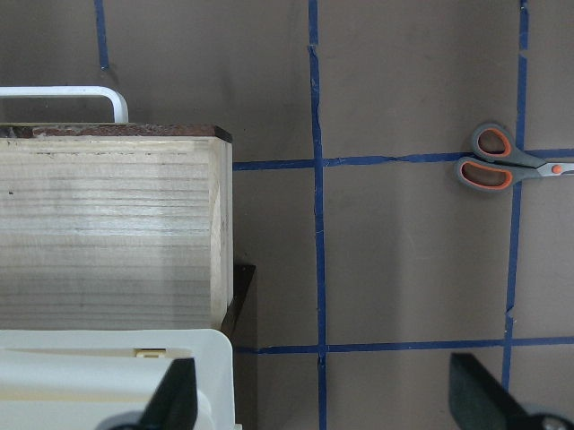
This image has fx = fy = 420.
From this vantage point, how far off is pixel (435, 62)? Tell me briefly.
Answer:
From the lens, pixel (435, 62) is about 475 millimeters away.
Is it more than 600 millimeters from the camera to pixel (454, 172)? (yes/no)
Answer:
No.
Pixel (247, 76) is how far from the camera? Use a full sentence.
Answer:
From the viewpoint of this photo, pixel (247, 76) is 481 millimeters away.
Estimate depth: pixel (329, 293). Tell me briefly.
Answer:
Pixel (329, 293) sits 524 millimeters from the camera.
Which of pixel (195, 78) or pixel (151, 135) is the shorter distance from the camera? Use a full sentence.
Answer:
Measured from the camera, the closer of pixel (195, 78) and pixel (151, 135) is pixel (151, 135).
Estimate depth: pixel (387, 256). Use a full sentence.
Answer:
As far as I can tell, pixel (387, 256) is 515 millimeters from the camera.
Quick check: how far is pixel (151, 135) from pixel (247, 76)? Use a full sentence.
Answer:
Measured in 3D, the distance from pixel (151, 135) to pixel (247, 76) is 202 millimeters.
